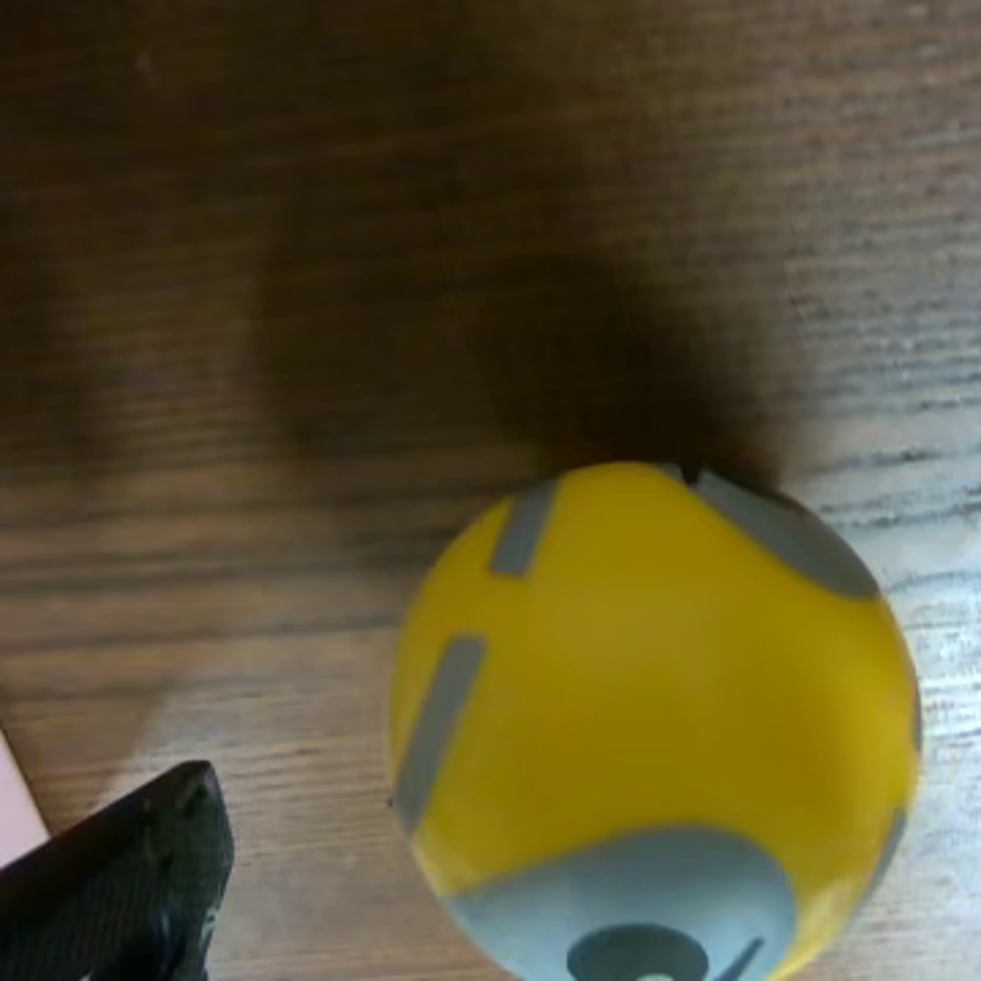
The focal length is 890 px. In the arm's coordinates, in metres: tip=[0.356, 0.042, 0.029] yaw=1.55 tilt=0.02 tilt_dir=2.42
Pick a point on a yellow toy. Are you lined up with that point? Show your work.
Yellow toy: at (655, 693)
Going straight down, the gripper lands at: (600, 811)
Error right in the picture: about 0.005 m
Error up in the picture: about 0.022 m
Picture right, in the arm's axes = (cos(yaw), sin(yaw)) = (cos(1.55), sin(1.55)) = (0.021, 1.000)
Picture up, in the arm's axes = (-sin(yaw), cos(yaw)) = (-1.000, 0.021)
Move = error right * picture right + error up * picture up = 0.005 * (0.021, 1.000) + 0.022 * (-1.000, 0.021) = (-0.022, 0.005) m
New position = tip + move = (0.356, 0.042) + (-0.022, 0.005) = (0.334, 0.047) m
Length of the move = sqrt((-0.022)^2 + 0.005^2) = 0.023 m
Lined up (within 0.02 m)? 0.023 >= 0.02, so no
